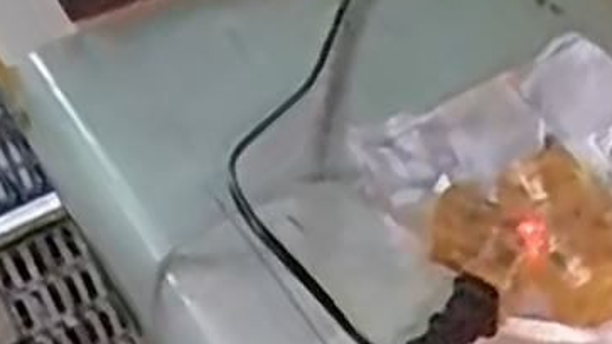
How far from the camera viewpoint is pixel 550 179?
0.487 meters

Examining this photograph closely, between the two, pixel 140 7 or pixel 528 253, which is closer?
pixel 528 253

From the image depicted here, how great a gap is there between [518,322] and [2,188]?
4.525 ft

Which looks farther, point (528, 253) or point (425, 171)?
point (425, 171)

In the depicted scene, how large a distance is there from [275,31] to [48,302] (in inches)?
31.02

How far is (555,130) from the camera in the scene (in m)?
0.568

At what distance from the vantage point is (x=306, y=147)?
0.585 metres

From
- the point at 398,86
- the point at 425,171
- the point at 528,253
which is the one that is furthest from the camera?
the point at 398,86

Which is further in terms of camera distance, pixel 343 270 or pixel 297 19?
pixel 297 19

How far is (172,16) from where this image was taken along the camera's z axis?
0.672 m

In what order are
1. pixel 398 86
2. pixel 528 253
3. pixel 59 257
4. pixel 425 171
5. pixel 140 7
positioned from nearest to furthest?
pixel 528 253
pixel 425 171
pixel 398 86
pixel 140 7
pixel 59 257

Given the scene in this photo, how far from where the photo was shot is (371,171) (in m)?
0.547

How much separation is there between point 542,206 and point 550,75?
11.6 centimetres

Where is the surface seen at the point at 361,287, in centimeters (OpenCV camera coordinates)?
(2.2, 4.7, 51.1)

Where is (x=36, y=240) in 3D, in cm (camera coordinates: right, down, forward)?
(-26.7, 6.9, 129.6)

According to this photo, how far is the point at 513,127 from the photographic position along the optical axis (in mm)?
567

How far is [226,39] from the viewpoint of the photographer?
660 mm

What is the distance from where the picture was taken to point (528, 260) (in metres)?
0.467

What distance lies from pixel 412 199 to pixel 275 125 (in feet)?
0.334

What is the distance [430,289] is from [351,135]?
9.0 cm

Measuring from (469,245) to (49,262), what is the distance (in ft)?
2.983

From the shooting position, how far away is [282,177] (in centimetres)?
56.5

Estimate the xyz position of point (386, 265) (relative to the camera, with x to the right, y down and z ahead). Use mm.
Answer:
(33, 38, 517)
